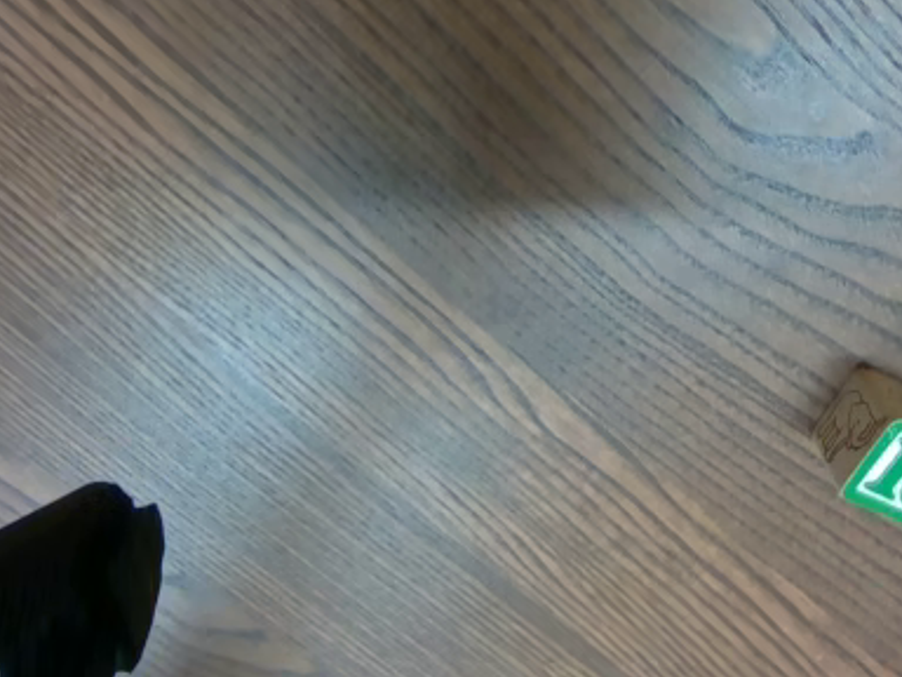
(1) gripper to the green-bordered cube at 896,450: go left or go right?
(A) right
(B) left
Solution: A
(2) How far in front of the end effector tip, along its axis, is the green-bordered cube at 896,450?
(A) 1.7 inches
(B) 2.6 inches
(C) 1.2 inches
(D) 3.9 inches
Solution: D
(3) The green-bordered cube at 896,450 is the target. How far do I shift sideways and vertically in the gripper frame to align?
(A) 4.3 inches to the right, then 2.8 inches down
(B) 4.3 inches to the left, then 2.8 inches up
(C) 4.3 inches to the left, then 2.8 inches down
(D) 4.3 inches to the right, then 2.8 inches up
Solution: A
